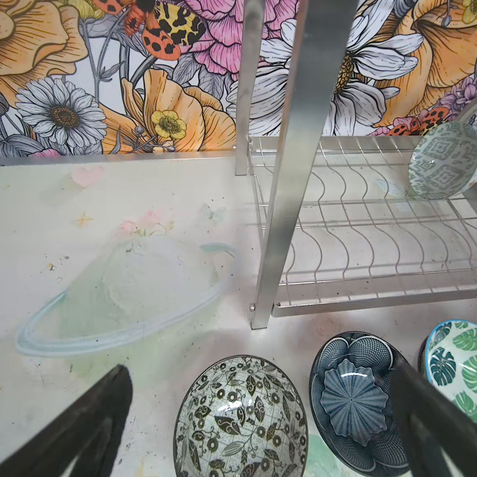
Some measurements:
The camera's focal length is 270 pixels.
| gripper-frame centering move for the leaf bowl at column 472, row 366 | 24.5 centimetres right; 18.2 centimetres down |
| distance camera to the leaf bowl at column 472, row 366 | 30.8 centimetres |
